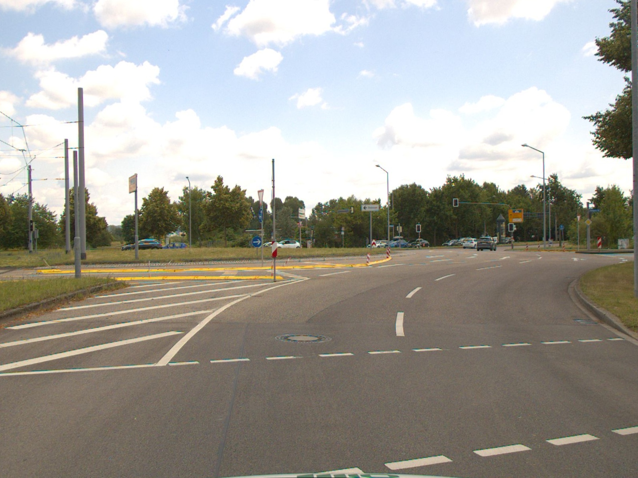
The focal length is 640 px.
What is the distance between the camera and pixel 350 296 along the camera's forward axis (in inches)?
624

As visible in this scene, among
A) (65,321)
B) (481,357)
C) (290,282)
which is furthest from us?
(290,282)

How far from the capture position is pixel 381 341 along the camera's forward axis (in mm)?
9378

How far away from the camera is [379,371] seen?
24.0 ft

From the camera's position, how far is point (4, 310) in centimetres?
1110

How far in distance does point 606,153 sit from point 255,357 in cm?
1740

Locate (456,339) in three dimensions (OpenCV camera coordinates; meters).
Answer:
(2.06, 1.44, 9.68)

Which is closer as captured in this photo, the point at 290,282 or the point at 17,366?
the point at 17,366

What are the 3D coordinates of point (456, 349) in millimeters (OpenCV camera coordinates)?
(1888, 1440, 8860)

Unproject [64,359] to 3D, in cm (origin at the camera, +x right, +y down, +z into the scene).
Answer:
(-307, 139, 777)

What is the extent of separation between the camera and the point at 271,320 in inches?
454

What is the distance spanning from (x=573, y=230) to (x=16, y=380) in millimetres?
79144

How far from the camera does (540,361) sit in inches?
314

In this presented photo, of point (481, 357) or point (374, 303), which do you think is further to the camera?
point (374, 303)

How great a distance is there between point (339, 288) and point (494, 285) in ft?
15.8

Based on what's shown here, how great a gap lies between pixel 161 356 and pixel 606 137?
18286 millimetres

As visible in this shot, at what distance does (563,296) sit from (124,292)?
11.0 meters

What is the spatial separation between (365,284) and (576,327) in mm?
8873

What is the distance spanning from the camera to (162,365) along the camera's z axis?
7433 mm

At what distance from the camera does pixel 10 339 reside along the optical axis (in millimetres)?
9129

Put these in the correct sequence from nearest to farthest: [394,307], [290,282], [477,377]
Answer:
[477,377] < [394,307] < [290,282]

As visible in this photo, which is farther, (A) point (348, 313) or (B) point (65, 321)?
(A) point (348, 313)

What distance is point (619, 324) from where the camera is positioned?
11355mm
